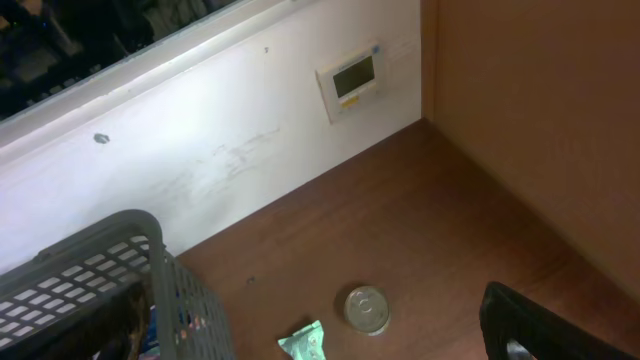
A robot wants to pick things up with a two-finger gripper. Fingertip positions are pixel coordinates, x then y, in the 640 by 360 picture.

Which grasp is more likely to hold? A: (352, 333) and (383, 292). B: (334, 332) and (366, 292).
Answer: A

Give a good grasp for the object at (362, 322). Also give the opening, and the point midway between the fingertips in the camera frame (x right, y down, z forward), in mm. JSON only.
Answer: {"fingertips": [[344, 323], [392, 301]], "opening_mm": 90, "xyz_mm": [87, 229, 553]}

